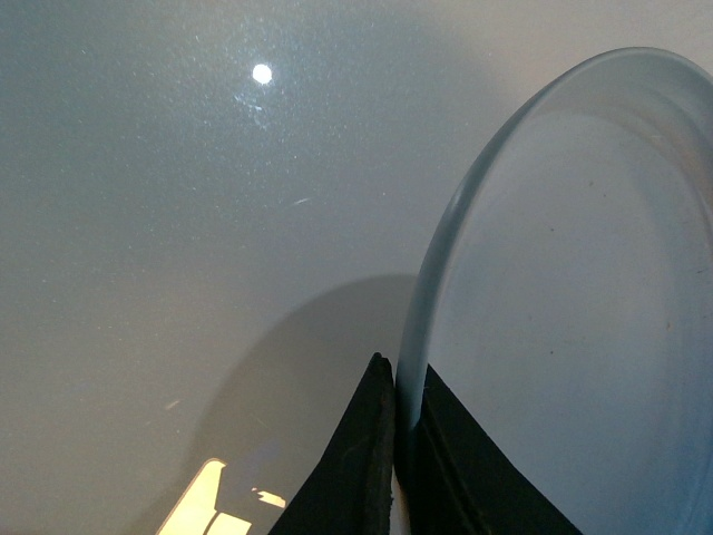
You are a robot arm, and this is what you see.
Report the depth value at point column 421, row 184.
approx. 0.235 meters
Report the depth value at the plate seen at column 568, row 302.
approx. 0.145 meters
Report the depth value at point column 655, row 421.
approx. 0.175 meters
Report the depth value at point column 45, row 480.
approx. 0.163 meters
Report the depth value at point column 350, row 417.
approx. 0.079 meters
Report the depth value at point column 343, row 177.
approx. 0.216 meters
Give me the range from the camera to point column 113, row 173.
approx. 0.177 meters
